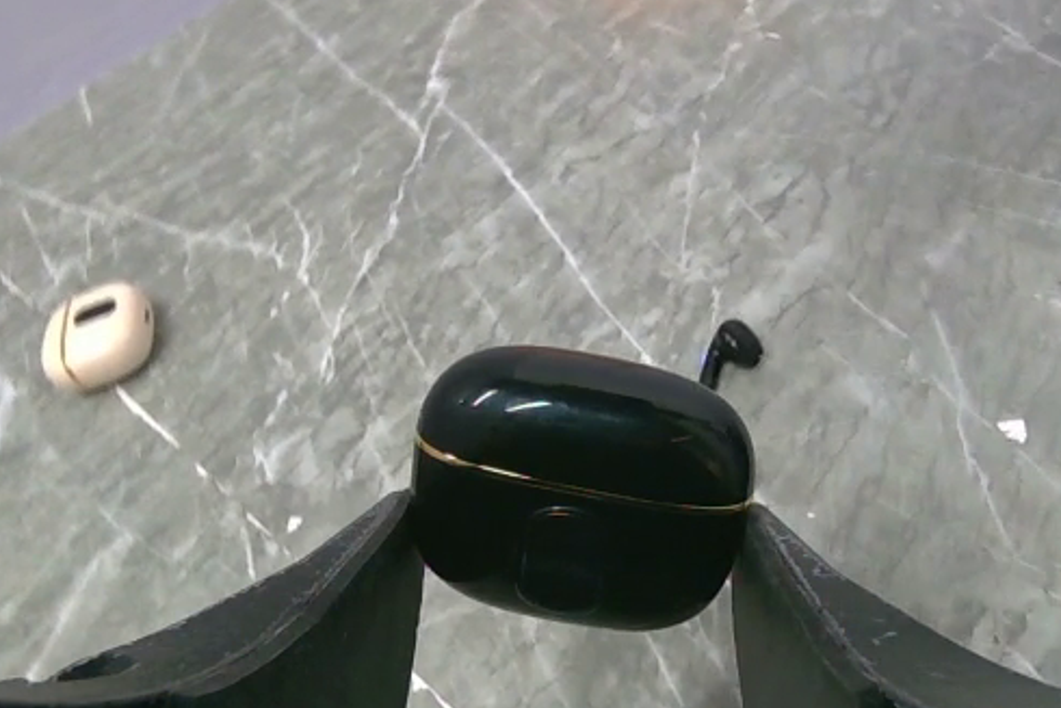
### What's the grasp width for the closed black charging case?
5 centimeters

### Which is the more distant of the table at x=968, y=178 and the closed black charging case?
The table

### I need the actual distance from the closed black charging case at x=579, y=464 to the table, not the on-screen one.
28 centimeters

